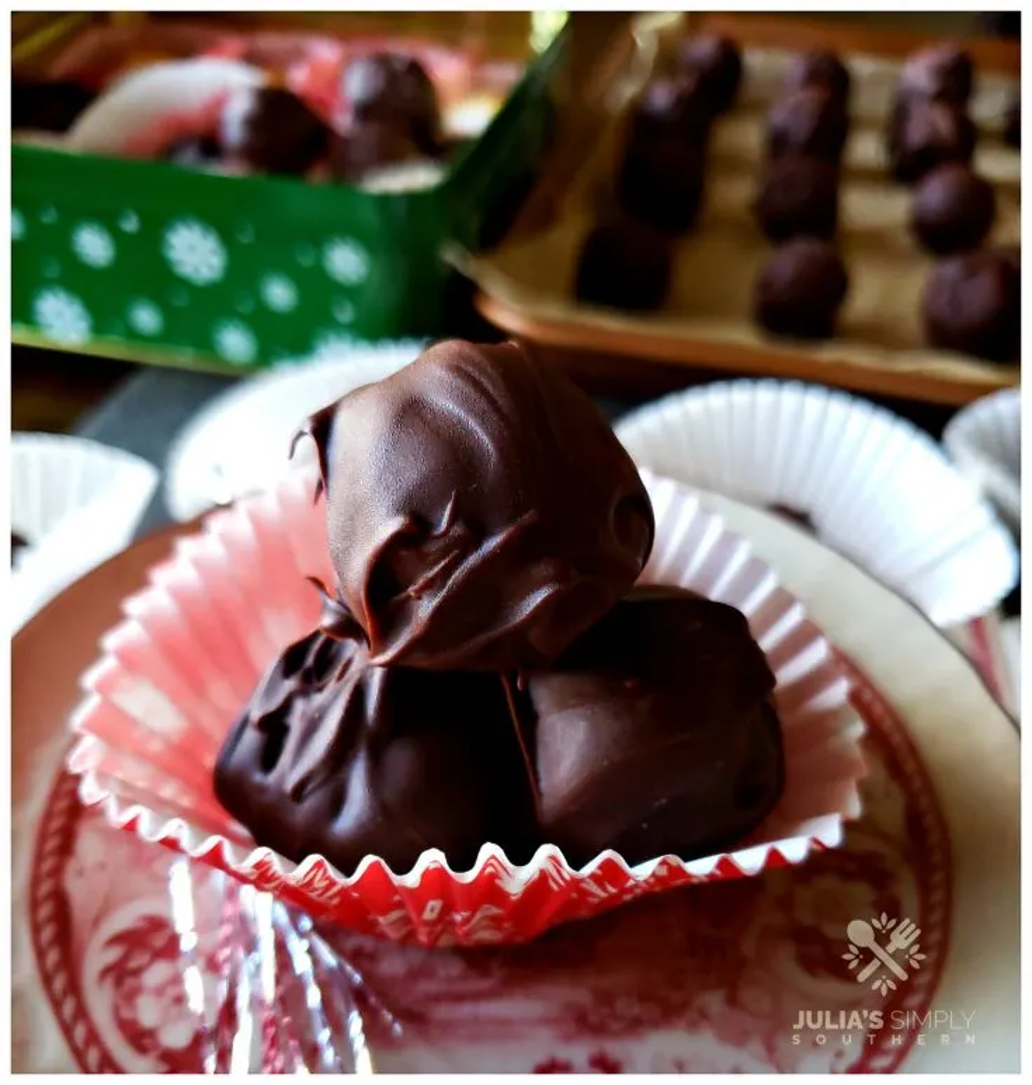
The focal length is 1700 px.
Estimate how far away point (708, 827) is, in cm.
15.5
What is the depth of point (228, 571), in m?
0.178
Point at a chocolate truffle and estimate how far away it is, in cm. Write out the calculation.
Position in the image: (478, 508)
Opposite edges: (365, 388), (587, 626)
Span in pixels = √((587 − 365)² + (626 − 388)²) = 325 px
True span ≈ 2.8 cm
Depth = focal length × true span / span in pixels = 1700 × 2.8 / 325 = 14.6 cm
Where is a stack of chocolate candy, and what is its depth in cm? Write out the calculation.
Position in the image: (497, 644)
Opposite edges: (354, 392), (628, 859)
Span in pixels = √((628 − 354)² + (859 − 392)²) = 541 px
True span ≈ 4.8 cm
Depth = focal length × true span / span in pixels = 1700 × 4.8 / 541 = 15.1 cm
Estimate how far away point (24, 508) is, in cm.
21.1
